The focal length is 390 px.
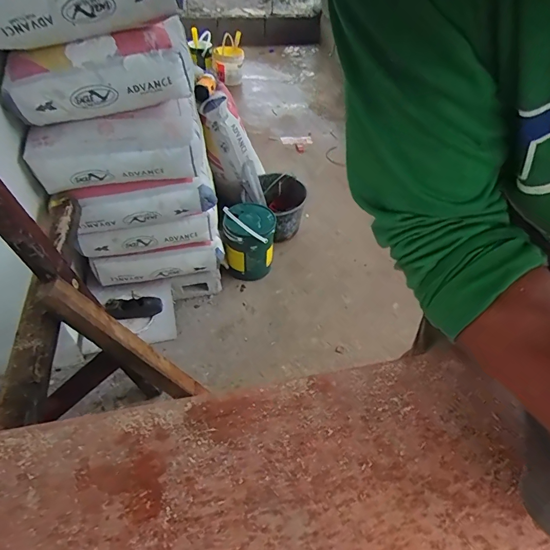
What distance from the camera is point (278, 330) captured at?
1257 millimetres

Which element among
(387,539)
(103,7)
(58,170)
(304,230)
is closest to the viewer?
(387,539)

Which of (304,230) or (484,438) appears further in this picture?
(304,230)

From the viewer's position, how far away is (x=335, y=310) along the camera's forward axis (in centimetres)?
135.4

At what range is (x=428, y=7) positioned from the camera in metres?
0.18

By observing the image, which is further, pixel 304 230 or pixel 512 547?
pixel 304 230

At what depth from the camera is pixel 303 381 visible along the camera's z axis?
20.93 inches

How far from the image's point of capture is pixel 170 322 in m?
1.13

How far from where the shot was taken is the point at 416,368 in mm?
558

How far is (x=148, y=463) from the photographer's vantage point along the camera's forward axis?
1.457ft

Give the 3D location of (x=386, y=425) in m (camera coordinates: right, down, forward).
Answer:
(0.140, 0.189, 0.494)

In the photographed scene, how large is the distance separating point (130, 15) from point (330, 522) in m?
0.82

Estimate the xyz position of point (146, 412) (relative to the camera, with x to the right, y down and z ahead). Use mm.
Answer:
(-158, 169, 484)

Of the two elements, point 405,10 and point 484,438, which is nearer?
point 405,10

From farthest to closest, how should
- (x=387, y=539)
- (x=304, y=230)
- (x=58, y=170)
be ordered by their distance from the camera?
(x=304, y=230) > (x=58, y=170) > (x=387, y=539)

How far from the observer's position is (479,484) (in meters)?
0.45

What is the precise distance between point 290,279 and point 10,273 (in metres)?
0.87

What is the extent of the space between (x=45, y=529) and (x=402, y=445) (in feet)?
1.30

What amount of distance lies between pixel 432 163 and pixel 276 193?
1.37 metres

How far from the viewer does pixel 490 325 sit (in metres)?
0.25

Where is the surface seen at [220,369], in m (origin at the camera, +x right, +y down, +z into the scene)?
(-0.162, 0.280, 1.166)

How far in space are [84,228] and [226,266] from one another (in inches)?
19.76

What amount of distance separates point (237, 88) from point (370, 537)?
2.60 metres
